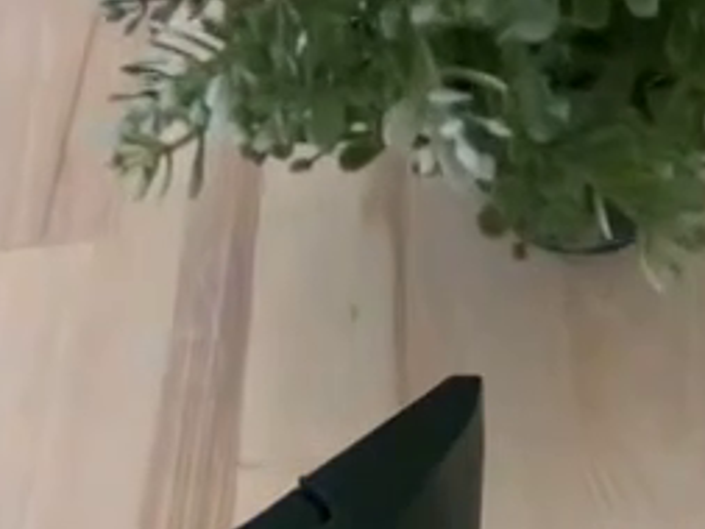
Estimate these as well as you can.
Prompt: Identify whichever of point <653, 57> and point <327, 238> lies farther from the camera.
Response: Point <327, 238>

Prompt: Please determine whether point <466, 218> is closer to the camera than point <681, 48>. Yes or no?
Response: No

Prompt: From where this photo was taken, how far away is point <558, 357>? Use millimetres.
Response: 243 mm

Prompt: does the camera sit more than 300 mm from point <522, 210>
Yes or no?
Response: No

